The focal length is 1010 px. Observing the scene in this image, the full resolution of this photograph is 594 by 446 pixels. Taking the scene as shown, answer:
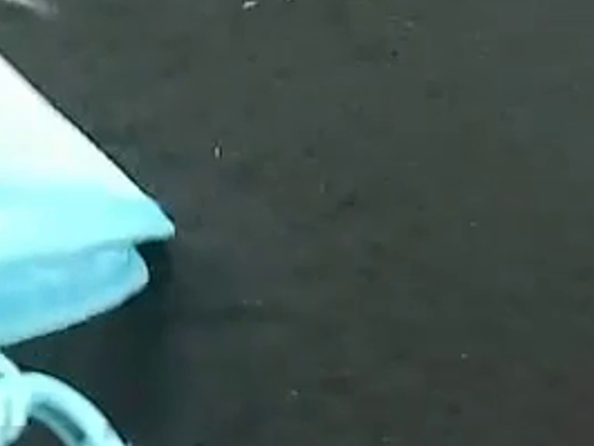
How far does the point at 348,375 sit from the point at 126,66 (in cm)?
10.4

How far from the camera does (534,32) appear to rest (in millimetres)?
314

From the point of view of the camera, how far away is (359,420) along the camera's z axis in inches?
9.40

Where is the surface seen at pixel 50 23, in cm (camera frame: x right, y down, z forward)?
(-6.7, -5.4, 28.0)

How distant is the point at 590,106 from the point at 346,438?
0.131 m

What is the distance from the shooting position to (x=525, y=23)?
1.035ft

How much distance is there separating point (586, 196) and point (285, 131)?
0.086 meters

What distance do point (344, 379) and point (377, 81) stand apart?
92mm

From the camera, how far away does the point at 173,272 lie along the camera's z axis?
249 millimetres

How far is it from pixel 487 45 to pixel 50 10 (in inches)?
4.98

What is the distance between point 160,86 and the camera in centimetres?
27.6

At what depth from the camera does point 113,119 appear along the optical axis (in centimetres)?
26.8

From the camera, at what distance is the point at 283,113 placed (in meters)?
0.279

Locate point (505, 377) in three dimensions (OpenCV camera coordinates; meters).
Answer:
(0.052, 0.039, 0.252)

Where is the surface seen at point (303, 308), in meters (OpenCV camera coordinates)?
(0.002, 0.021, 0.250)

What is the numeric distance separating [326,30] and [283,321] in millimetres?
95

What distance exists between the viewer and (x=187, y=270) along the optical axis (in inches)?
9.84

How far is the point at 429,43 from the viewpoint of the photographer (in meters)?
0.303
